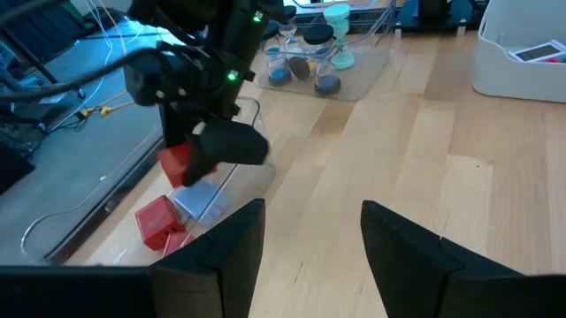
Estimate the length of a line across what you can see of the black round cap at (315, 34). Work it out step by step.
Actual size ≈ 4.4 cm
Edge pixels: (303, 34), (332, 34)
Size in the image = 332 − 303 = 29 px
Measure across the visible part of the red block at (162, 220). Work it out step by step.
Actual size ≈ 4.9 cm
Edge pixels: (141, 233), (176, 213)
Size in the image = √((176 − 141)² + (233 − 213)²) = 40 px
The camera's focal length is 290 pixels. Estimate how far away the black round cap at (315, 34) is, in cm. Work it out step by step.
Depth = focal length × actual size / size in the image = 290 × 4.4 / 29 = 44.0 cm
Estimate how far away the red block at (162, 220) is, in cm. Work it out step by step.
Depth = focal length × actual size / size in the image = 290 × 4.9 / 40 = 35.5 cm
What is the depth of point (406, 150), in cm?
37.1
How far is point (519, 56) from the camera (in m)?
0.411
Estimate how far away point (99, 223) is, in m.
0.429
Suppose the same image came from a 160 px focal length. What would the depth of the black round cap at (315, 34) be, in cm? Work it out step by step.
Depth = focal length × actual size / size in the image = 160 × 4.4 / 29 = 24.3 cm
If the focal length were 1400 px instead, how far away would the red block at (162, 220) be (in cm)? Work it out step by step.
Depth = focal length × actual size / size in the image = 1400 × 4.9 / 40 = 171.5 cm
